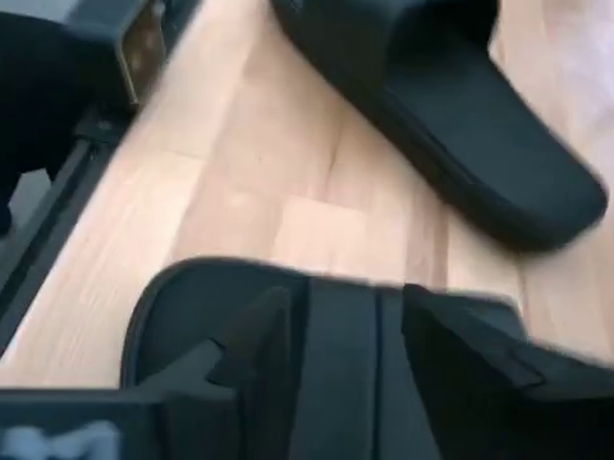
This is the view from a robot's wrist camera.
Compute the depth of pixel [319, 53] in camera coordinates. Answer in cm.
Approximately 27.0 cm
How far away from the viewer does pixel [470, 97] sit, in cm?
Approximately 25.8 cm
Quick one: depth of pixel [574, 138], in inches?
Approximately 12.2 in
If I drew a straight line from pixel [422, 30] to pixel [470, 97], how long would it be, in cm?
Approximately 5.5 cm
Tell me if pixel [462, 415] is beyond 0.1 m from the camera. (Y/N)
N
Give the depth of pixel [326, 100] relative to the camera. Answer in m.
Approximately 0.275 m
